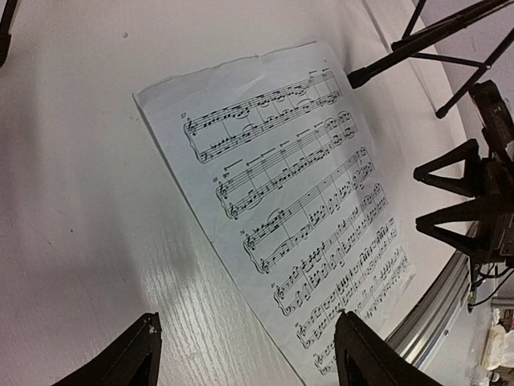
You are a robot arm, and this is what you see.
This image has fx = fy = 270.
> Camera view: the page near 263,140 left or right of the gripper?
Right
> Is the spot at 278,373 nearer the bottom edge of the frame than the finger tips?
Yes
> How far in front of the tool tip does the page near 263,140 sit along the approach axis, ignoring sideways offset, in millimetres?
Around 137 mm
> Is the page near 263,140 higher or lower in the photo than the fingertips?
Higher
